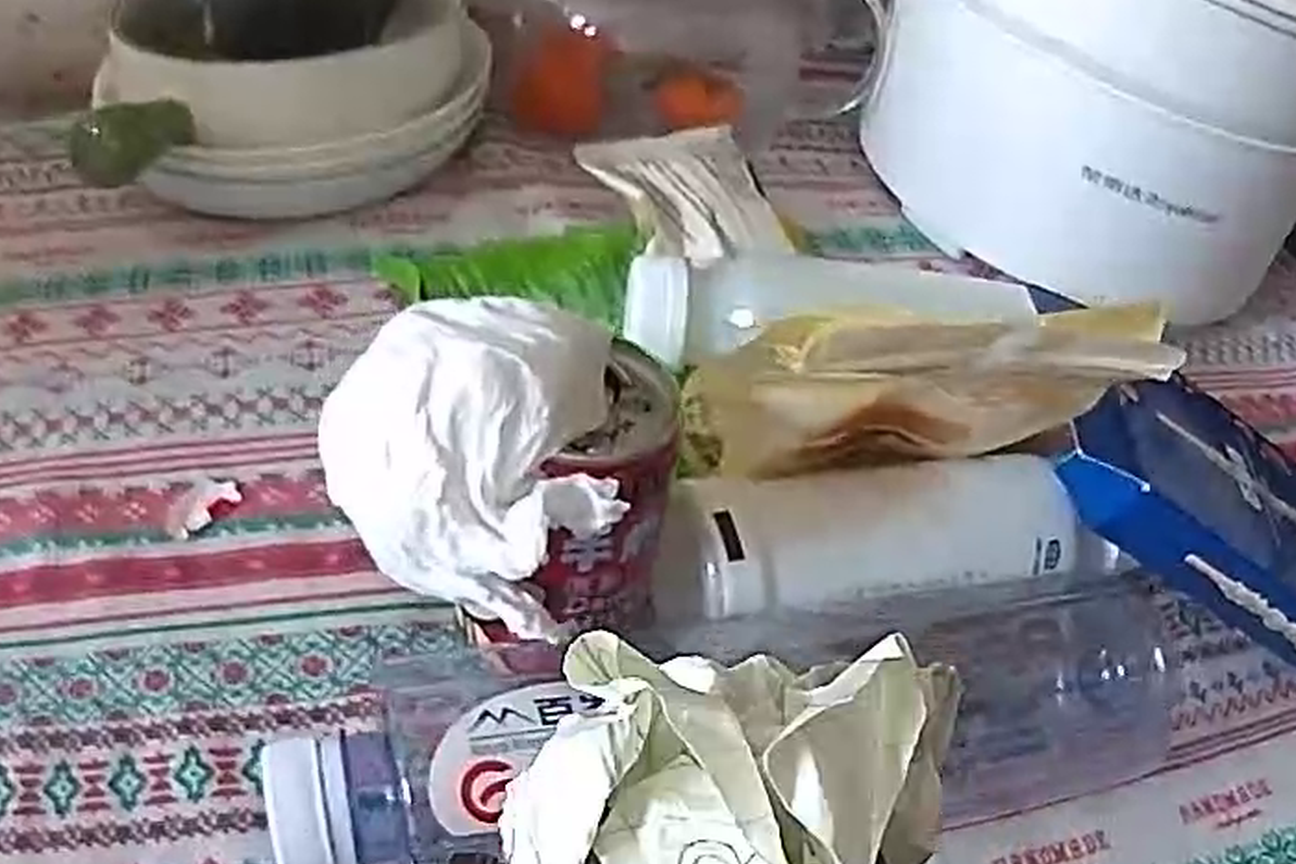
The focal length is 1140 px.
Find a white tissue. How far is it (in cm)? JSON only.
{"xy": [465, 443], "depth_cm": 23.1}
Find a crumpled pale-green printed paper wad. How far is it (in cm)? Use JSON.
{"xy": [715, 850], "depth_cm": 10.0}
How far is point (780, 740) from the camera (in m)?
0.106
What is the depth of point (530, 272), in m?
0.399
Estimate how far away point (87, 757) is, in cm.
25.6
